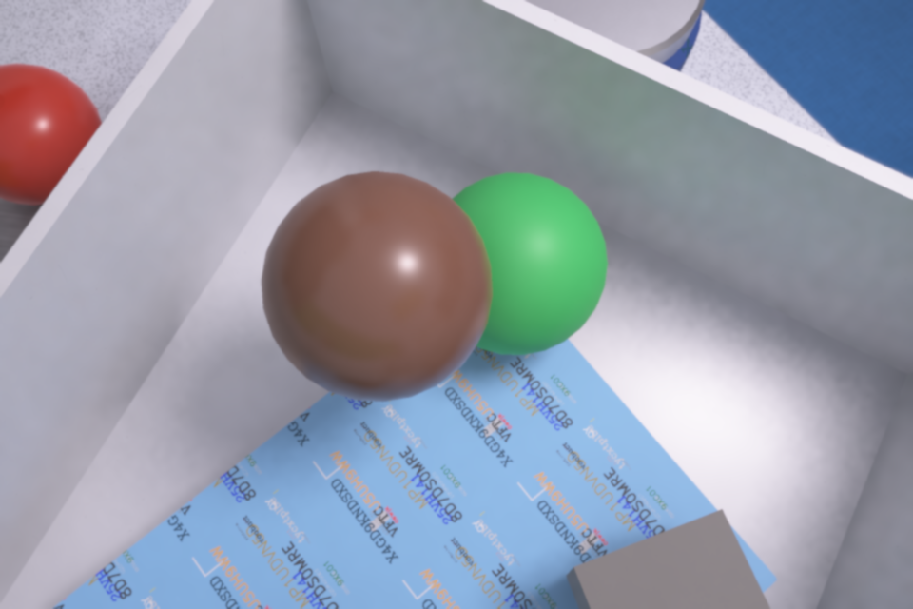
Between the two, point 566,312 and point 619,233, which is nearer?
point 566,312

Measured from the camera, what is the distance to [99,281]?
27.1 centimetres

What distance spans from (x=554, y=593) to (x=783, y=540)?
0.10m

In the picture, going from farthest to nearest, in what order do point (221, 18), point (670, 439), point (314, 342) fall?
1. point (670, 439)
2. point (221, 18)
3. point (314, 342)

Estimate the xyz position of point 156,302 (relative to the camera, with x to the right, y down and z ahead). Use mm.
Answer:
(-119, -1, 315)

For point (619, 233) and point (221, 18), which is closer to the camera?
point (221, 18)

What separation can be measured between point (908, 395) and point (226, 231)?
0.30 meters

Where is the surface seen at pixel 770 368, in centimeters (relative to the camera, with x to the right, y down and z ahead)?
(13.6, 2.8, 34.2)

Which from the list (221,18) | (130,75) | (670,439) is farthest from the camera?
(130,75)

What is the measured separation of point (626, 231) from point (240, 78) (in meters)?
0.17

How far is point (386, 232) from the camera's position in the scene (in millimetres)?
210

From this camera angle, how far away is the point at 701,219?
311 millimetres

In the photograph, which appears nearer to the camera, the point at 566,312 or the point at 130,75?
the point at 566,312

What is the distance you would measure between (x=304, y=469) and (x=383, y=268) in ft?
0.42

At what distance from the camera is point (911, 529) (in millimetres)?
279

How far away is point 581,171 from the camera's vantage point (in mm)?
325

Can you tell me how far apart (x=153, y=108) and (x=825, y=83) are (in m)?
1.07

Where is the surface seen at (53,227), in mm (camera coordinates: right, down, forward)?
(-119, -23, 235)

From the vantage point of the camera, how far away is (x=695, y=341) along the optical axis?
34.5 cm

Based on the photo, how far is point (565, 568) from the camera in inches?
11.61

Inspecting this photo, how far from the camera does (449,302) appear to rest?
0.706 feet

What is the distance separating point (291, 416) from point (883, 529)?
0.24m

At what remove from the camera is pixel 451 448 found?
307 millimetres
